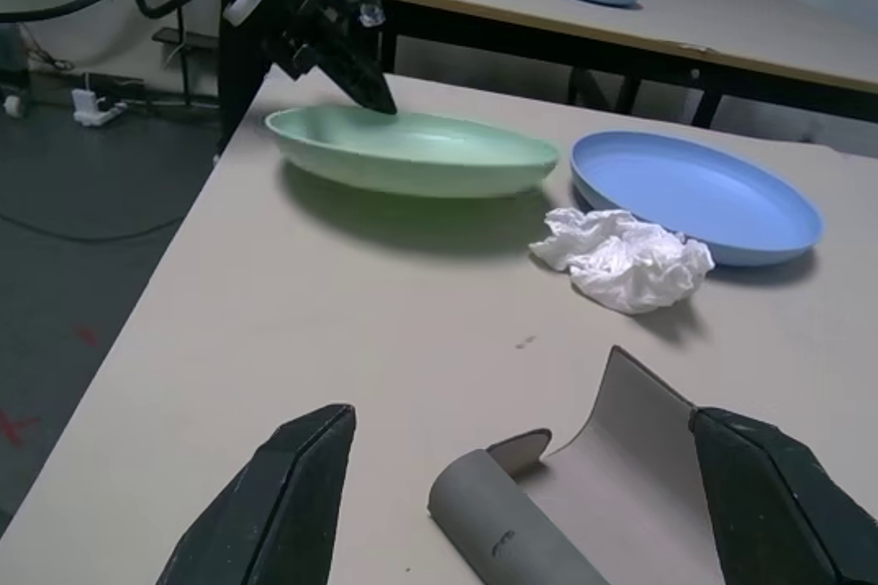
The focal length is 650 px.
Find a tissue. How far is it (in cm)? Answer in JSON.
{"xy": [629, 264], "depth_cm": 36.4}
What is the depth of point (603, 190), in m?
0.476
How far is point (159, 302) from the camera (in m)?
0.294
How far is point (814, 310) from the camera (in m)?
0.416
